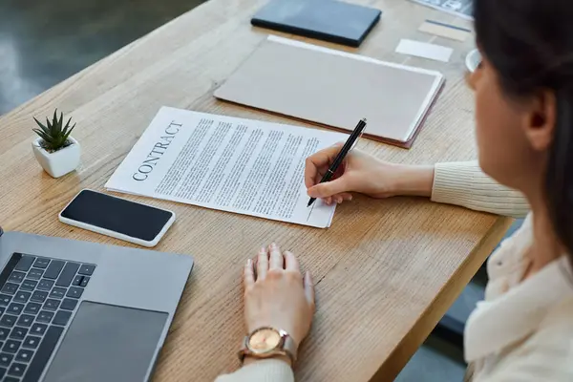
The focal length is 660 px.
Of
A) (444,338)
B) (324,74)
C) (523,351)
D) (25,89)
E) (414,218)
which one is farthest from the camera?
(25,89)

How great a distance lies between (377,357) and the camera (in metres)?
0.74

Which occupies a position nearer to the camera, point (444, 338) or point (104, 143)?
point (104, 143)

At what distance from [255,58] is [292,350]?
678 mm

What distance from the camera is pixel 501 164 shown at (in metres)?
0.63

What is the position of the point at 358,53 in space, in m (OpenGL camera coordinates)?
(0.14, 0.27, -1.28)

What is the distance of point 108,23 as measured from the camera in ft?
10.3

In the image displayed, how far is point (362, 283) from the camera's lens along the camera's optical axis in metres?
0.83

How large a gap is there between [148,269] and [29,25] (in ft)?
8.78

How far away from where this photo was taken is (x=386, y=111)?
1.11 meters

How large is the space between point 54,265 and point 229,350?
255mm

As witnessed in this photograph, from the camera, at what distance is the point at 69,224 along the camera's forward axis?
2.98ft

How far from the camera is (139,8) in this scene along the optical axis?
3273mm

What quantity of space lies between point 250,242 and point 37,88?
7.12ft

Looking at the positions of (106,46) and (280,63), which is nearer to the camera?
(280,63)

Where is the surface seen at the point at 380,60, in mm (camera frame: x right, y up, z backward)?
(179, 249, -1258)

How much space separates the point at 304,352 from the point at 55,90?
695 millimetres

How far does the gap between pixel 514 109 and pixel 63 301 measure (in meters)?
0.55

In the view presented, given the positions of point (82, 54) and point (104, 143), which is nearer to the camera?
point (104, 143)

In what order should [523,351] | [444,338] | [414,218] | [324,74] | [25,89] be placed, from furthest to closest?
[25,89] > [444,338] > [324,74] > [414,218] > [523,351]

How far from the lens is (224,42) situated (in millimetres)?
1307

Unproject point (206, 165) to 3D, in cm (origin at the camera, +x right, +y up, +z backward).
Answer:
(-12, 4, -101)

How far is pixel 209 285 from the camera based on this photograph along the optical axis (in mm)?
832
